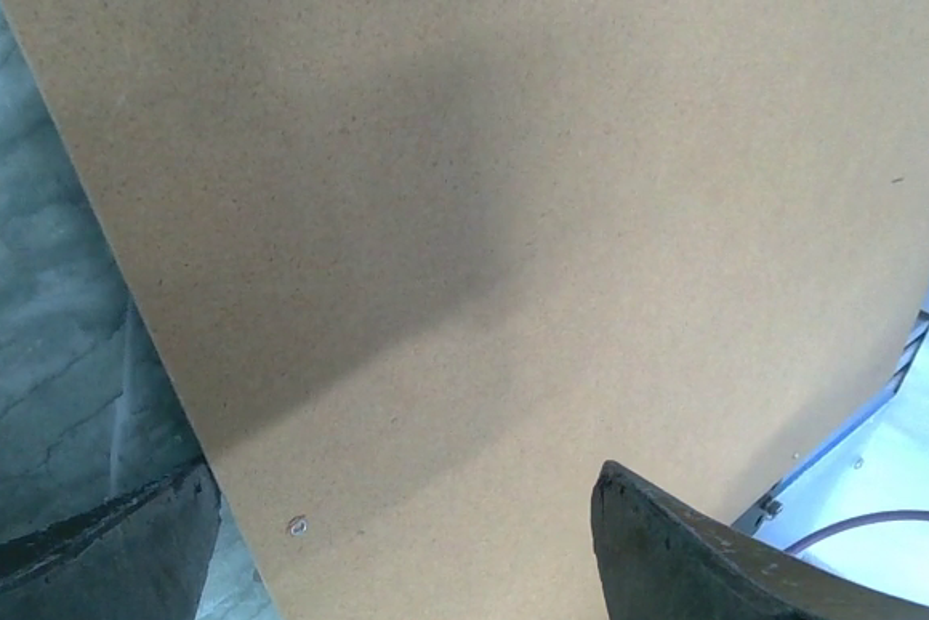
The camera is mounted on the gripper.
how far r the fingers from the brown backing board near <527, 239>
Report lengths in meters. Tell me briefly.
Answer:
Measured at the fingertips, my distance to the brown backing board near <527, 239> is 0.065 m.
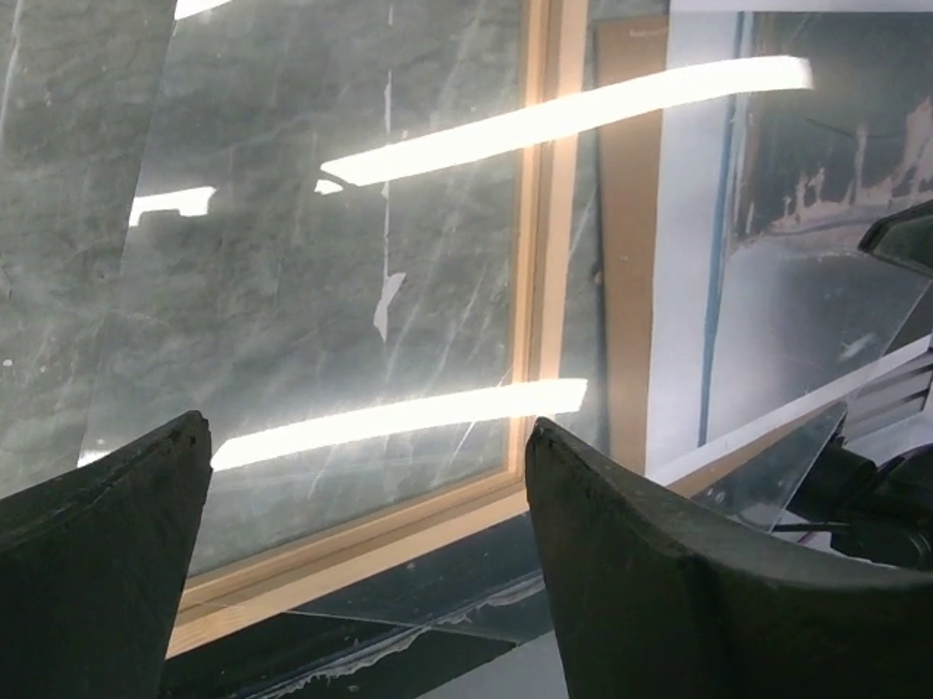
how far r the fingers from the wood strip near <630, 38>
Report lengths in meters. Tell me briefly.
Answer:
Measured at the fingertips, my distance to the wood strip near <630, 38> is 0.262 m.
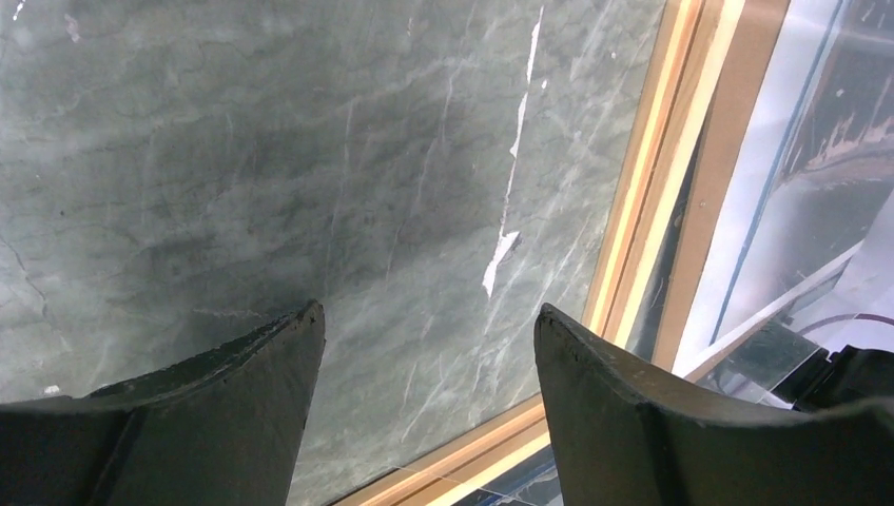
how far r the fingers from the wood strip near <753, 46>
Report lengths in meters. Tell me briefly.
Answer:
Measured at the fingertips, my distance to the wood strip near <753, 46> is 0.209 m.
